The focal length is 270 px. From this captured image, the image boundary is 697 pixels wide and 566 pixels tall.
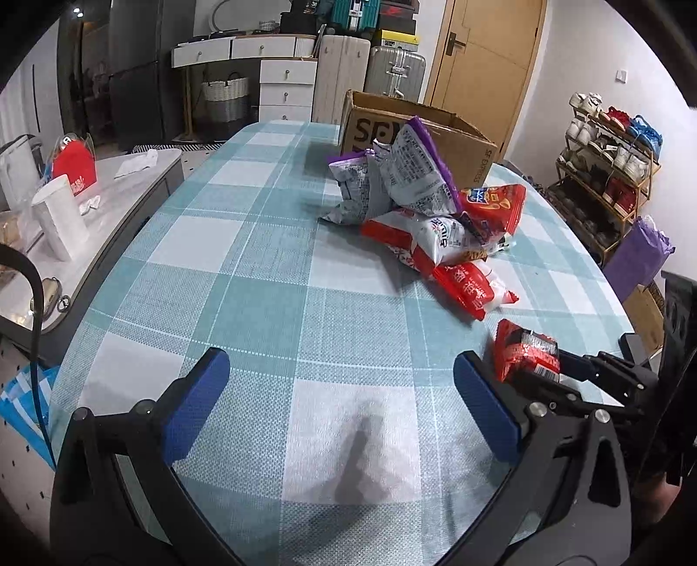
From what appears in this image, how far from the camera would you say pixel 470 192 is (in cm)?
22.4

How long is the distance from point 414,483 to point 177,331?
7.09 inches

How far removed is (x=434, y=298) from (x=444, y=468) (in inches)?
5.42

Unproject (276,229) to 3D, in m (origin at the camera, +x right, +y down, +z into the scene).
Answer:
(-0.063, -0.044, 0.252)

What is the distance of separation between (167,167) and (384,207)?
23.35 inches

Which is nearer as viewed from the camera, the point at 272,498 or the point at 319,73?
the point at 272,498

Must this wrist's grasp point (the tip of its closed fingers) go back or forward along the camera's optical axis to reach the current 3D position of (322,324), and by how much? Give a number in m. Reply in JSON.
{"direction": "forward", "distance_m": 0.055}

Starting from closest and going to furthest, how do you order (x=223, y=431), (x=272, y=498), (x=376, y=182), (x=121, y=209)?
(x=272, y=498)
(x=223, y=431)
(x=376, y=182)
(x=121, y=209)

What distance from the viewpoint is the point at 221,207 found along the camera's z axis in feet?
0.874

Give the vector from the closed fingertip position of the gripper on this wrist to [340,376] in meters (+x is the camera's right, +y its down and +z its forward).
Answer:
(0.000, 0.029, 0.029)

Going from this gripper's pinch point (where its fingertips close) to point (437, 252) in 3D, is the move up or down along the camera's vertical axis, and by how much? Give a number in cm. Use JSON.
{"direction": "up", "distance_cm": 5.1}

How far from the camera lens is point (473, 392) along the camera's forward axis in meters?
0.085

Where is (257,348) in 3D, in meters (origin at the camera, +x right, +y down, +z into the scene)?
(-0.054, 0.048, 0.164)

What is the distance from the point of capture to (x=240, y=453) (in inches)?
4.51

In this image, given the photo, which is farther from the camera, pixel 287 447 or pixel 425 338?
pixel 425 338

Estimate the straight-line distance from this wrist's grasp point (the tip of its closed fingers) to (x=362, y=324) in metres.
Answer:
0.062

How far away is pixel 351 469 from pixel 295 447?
3.3 cm

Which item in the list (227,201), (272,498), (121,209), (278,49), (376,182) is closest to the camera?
(272,498)

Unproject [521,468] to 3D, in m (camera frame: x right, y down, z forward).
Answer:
(0.044, 0.047, 0.041)

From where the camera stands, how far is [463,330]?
19.7 cm

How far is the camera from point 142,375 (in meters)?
0.131

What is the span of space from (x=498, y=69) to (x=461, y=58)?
0.413 meters

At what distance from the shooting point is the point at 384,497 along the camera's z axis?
107 millimetres

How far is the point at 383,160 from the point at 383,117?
13.2 cm

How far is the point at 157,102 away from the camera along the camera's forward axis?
4.212 feet

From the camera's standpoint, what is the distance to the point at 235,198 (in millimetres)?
284

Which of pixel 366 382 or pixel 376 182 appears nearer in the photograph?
pixel 366 382
